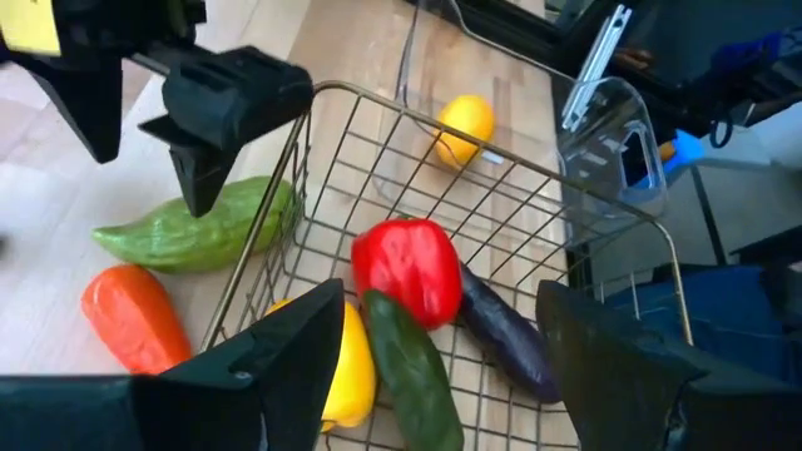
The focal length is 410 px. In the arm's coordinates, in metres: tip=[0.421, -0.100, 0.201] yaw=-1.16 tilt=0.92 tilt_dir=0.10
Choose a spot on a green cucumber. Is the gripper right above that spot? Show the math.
Green cucumber: pixel (414, 375)
Spot straight below the gripper: (310, 393)
Error right in the image ≈ 0.046 m
Error up in the image ≈ 0.004 m
Image right, in the arm's axes = (cos(yaw), sin(yaw)) = (cos(-1.16), sin(-1.16)) = (0.399, -0.917)
Image up, in the arm's axes = (-sin(yaw), cos(yaw)) = (0.917, 0.399)
Move = error right · image right + error up · image up = 0.046 · (0.399, -0.917) + 0.004 · (0.917, 0.399) = (0.022, -0.041) m
Goal = tip + move = (0.421, -0.100) + (0.022, -0.041) = (0.443, -0.141) m
Distance to move = √(0.022² + (-0.041)²) = 0.047 m
Lined up (within 0.02 m)? 0.047 ≥ 0.02, so no
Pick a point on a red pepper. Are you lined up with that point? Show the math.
Red pepper: pixel (407, 266)
Spot straight below the gripper: (310, 393)
Error right in the image ≈ 0.044 m
Error up in the image ≈ 0.073 m
Image right, in the arm's axes = (cos(yaw), sin(yaw)) = (cos(-1.16), sin(-1.16)) = (0.399, -0.917)
Image up, in the arm's axes = (-sin(yaw), cos(yaw)) = (0.917, 0.399)
Move = error right · image right + error up · image up = 0.044 · (0.399, -0.917) + 0.073 · (0.917, 0.399) = (0.084, -0.011) m
Goal = tip + move = (0.421, -0.100) + (0.084, -0.011) = (0.505, -0.111) m
Distance to move = √(0.084² + (-0.011)²) = 0.085 m
Lined up (within 0.02 m)? 0.085 ≥ 0.02, so no
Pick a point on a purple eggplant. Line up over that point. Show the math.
Purple eggplant: pixel (509, 337)
Spot straight below the gripper: (310, 393)
Error right in the image ≈ 0.148 m
Error up in the image ≈ 0.046 m
Image right, in the arm's axes = (cos(yaw), sin(yaw)) = (cos(-1.16), sin(-1.16)) = (0.399, -0.917)
Image up, in the arm's axes = (-sin(yaw), cos(yaw)) = (0.917, 0.399)
Move = error right · image right + error up · image up = 0.148 · (0.399, -0.917) + 0.046 · (0.917, 0.399) = (0.101, -0.117) m
Goal = tip + move = (0.421, -0.100) + (0.101, -0.117) = (0.522, -0.217) m
Distance to move = √(0.101² + (-0.117)²) = 0.155 m
Lined up to begin with (within 0.02 m)? 0.155 ≥ 0.02, so no
